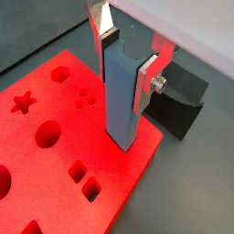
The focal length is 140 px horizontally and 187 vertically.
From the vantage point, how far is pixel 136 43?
397mm

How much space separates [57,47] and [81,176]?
281 mm

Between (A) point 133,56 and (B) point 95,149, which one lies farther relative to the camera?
(A) point 133,56

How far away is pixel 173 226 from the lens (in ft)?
0.646

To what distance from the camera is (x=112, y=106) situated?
0.502 ft

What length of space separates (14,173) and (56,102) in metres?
0.093

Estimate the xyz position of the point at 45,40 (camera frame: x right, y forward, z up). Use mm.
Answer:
(-179, 367, 150)

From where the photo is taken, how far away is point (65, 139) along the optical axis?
19.6 cm

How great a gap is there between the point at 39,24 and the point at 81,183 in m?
0.336

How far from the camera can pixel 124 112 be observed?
5.60 inches

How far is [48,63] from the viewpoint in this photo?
10.56 inches

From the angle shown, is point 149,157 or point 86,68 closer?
point 149,157

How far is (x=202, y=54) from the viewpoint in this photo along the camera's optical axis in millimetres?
67

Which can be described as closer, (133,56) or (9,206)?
(9,206)

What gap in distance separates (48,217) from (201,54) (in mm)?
174

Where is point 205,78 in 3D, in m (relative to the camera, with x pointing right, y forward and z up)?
(0.218, 0.340, 0.070)

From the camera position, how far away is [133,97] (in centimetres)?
12.5

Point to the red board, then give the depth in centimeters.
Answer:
(55, 183), 16.9 centimeters
